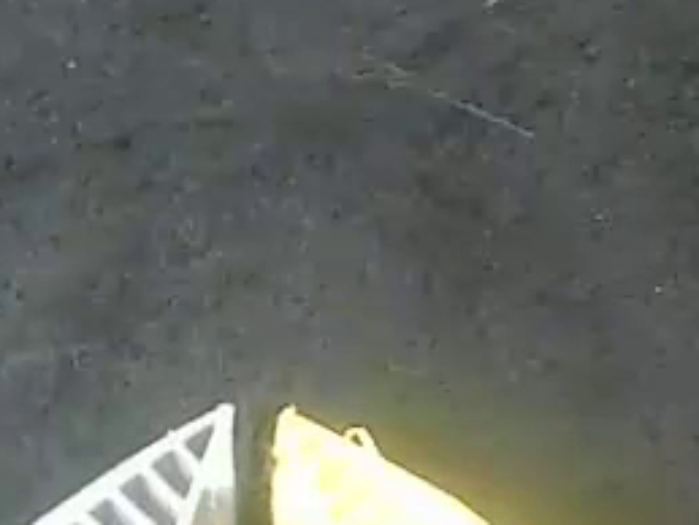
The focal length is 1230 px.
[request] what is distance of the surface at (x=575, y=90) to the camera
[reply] It's roughly 0.145m from the lens.
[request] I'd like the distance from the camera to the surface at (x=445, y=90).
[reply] It's about 0.147m away.
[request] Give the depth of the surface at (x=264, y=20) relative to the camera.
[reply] The camera is 0.151m from the surface at (x=264, y=20).
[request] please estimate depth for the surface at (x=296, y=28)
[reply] Around 0.150m.
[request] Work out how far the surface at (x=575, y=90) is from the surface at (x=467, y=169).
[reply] My estimate is 0.016m.
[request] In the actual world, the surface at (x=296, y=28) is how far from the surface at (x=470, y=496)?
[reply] approx 0.060m
